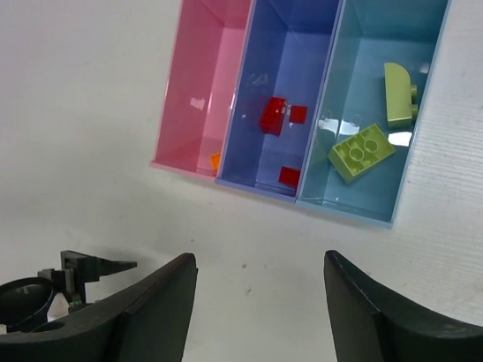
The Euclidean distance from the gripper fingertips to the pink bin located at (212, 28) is 11.7 in.
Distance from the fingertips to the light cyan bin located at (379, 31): 10.1 in.
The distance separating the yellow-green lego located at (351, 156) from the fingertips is 7.1 in.
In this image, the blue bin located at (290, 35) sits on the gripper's right.
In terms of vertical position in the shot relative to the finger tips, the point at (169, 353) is further down.
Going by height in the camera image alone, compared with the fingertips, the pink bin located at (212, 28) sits higher.
